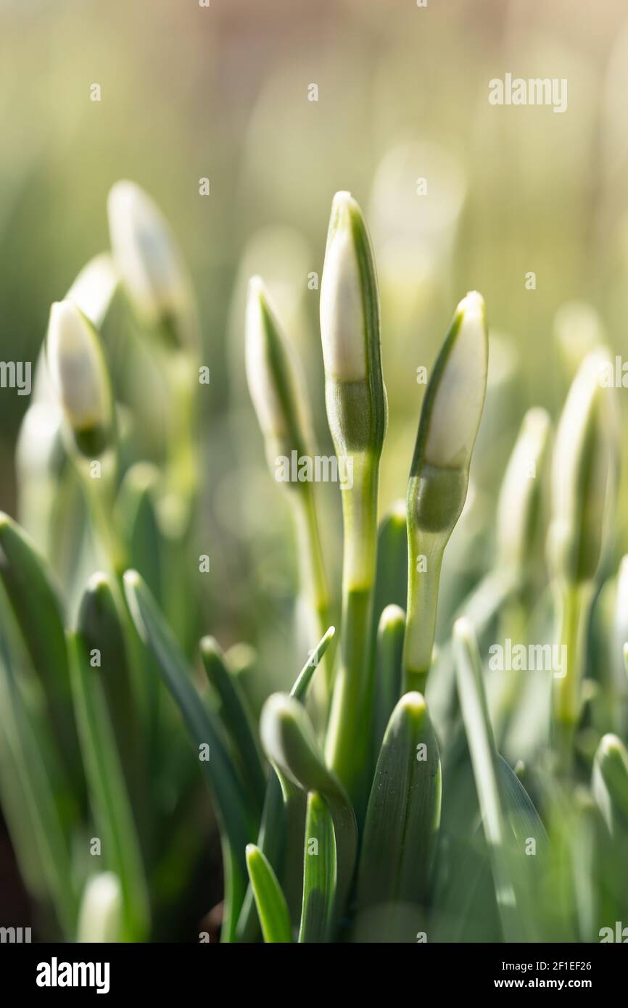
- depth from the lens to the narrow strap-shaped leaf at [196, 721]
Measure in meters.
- roughly 0.150 meters
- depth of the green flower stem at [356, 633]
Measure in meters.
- roughly 0.144 meters
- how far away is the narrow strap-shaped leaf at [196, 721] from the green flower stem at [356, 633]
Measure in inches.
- roughly 0.8 inches
